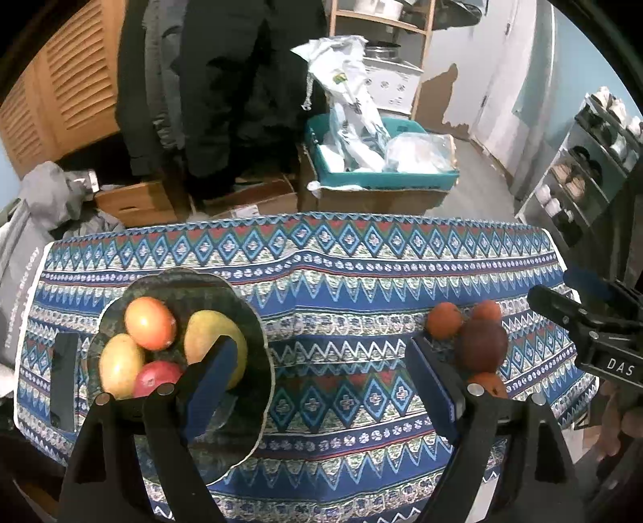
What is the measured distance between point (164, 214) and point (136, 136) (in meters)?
0.361

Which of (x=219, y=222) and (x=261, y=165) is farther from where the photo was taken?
(x=261, y=165)

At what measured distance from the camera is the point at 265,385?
19.8 centimetres

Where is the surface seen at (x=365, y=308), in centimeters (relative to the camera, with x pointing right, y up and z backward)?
(5.5, -4.5, -29.2)

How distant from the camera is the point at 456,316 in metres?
0.263

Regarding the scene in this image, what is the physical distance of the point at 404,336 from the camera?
0.284 meters

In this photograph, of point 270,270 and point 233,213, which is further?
point 233,213

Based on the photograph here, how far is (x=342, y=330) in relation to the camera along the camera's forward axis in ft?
0.870

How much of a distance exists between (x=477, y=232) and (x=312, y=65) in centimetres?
43.3

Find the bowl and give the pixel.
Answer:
[241, 435]

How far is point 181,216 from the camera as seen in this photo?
769 mm

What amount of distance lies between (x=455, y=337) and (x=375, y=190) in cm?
35.4

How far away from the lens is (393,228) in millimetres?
351

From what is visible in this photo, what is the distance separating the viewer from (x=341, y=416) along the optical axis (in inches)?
8.41

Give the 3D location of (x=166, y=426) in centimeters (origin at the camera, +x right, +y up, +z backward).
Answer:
(-4.5, -4.5, -5.1)

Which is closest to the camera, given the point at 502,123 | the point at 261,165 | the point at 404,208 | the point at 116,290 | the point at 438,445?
the point at 438,445

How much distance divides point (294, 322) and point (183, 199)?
2.433 ft

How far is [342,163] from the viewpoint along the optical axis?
1.747 feet
